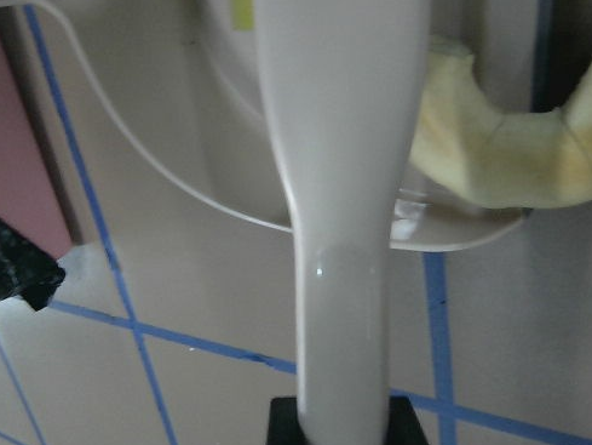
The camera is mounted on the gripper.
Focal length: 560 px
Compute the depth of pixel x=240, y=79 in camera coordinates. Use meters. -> 0.259 meters
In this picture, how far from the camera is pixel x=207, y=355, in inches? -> 15.1 inches
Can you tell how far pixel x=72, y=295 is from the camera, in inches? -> 17.5 inches
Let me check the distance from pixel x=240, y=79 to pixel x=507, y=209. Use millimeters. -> 131 millimeters
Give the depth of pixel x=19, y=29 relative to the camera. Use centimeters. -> 34.0 centimeters
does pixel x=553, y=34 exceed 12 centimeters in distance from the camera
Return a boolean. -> true
